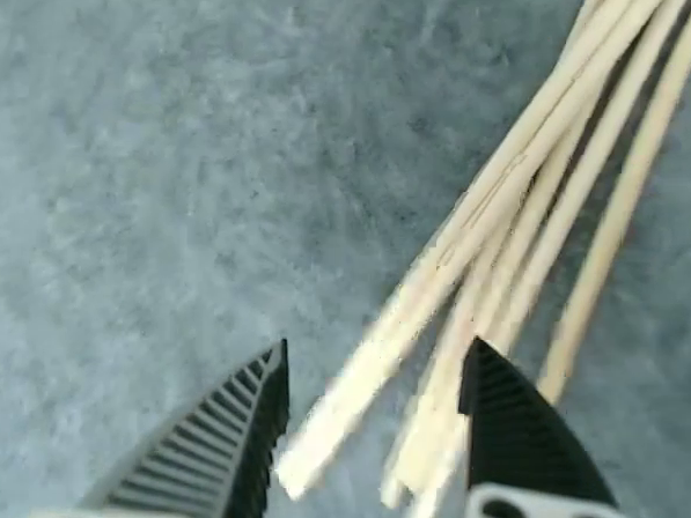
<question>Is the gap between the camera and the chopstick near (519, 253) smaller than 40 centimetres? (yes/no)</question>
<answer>yes</answer>
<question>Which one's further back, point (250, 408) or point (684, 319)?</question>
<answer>point (684, 319)</answer>
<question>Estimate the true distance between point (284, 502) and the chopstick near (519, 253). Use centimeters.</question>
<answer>11.5 centimetres</answer>
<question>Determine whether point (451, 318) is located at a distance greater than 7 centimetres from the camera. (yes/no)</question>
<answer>yes</answer>
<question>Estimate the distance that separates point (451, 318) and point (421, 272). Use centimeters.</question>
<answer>1.7 centimetres</answer>
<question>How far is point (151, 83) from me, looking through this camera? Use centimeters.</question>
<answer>16.6 centimetres</answer>
